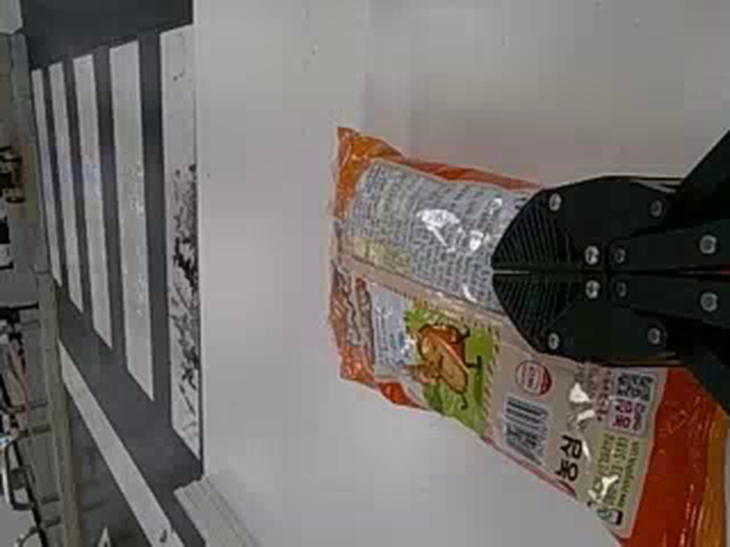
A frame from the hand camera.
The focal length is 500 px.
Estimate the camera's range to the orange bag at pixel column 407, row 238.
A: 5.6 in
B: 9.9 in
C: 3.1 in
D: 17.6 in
B
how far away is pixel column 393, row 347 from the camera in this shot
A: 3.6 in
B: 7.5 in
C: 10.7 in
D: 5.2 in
C
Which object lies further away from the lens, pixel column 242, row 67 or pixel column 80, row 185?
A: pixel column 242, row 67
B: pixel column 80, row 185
B
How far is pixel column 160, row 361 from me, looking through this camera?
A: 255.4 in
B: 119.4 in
B
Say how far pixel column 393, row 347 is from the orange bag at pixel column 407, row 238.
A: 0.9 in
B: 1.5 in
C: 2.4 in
C
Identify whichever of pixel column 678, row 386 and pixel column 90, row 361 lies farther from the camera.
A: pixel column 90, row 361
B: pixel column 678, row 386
A
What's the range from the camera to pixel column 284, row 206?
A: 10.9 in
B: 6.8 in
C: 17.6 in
C
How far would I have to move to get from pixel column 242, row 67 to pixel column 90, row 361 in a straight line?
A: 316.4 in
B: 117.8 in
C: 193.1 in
C
